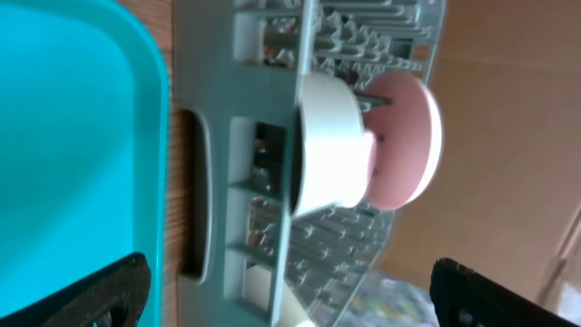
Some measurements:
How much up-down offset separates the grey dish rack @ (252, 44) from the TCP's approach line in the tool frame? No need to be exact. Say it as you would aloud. up by fifty-nine millimetres
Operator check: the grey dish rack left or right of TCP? left
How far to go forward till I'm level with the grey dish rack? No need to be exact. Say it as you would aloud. one hundred eighteen millimetres
